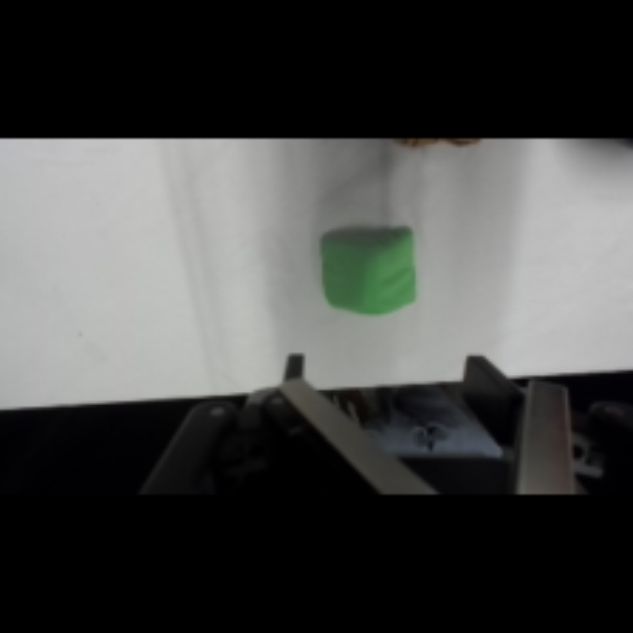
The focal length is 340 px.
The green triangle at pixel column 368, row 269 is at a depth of 338 millimeters.
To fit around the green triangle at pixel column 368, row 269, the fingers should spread 100 millimeters.
